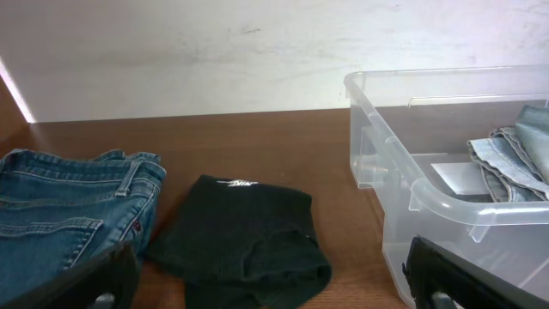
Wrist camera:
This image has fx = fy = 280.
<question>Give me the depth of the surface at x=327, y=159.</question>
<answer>It's roughly 46.1 cm from the lens.</answer>
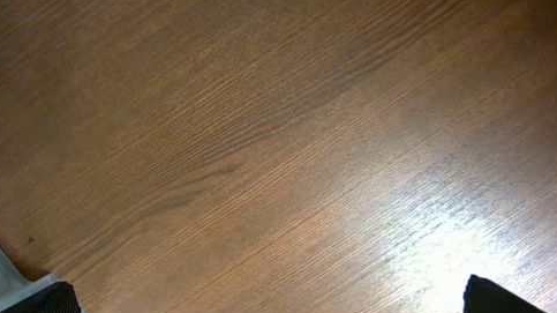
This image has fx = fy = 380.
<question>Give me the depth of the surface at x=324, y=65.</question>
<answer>It's roughly 33.3 cm from the lens.</answer>
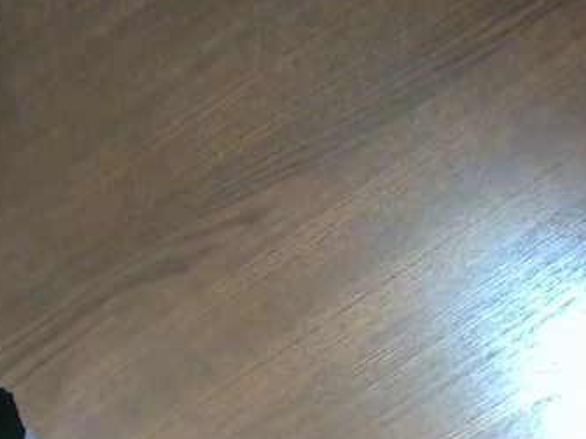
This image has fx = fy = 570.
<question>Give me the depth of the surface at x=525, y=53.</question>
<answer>It's roughly 33.1 cm from the lens.</answer>
